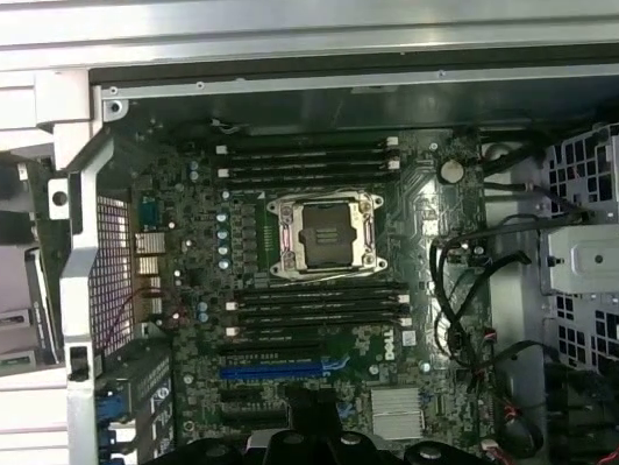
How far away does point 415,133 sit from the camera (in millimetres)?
414

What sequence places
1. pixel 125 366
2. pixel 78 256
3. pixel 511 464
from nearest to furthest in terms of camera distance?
pixel 78 256 → pixel 125 366 → pixel 511 464

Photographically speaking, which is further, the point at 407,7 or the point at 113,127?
the point at 407,7

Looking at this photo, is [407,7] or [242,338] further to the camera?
[407,7]

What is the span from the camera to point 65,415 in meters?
0.412

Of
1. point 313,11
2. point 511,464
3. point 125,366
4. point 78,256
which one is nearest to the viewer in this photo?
point 78,256

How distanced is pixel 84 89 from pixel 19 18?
25.7 cm

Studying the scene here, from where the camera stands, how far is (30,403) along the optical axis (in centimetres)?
41.2

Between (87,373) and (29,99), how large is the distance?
302mm

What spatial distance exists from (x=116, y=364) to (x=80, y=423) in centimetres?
7.3

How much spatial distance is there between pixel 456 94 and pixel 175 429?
1.162 feet

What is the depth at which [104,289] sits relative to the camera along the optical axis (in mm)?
310

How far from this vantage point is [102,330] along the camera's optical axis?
300 millimetres

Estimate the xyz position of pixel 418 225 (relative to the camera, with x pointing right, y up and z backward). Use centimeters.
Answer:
(9.6, 0.6, -41.2)

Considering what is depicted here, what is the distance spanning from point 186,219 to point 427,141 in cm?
22.6

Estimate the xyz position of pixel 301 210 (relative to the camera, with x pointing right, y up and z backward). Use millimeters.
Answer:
(-7, 19, -402)

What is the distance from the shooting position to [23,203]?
1.345 feet

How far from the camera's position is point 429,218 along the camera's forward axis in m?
0.413

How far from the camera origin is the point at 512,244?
423 millimetres

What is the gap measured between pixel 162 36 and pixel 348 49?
17.7 centimetres

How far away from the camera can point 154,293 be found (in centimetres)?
38.6

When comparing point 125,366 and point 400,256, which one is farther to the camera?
point 400,256

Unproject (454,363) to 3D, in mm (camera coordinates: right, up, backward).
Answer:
(128, -116, -410)
